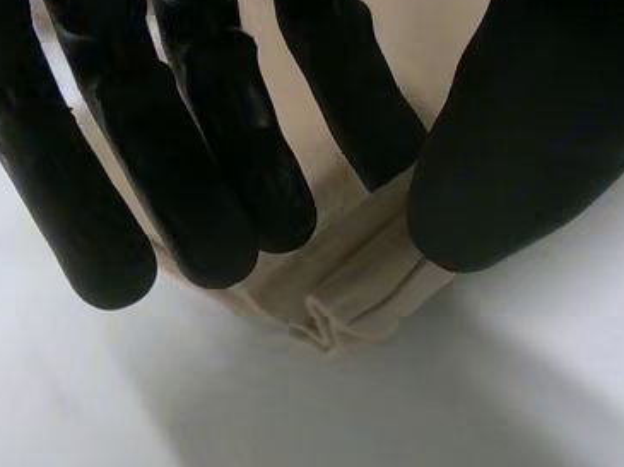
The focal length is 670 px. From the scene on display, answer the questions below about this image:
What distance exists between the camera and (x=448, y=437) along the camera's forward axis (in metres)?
0.158

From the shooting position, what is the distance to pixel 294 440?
17.3 cm

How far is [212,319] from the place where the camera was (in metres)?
0.209

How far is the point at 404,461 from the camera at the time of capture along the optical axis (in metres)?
0.158
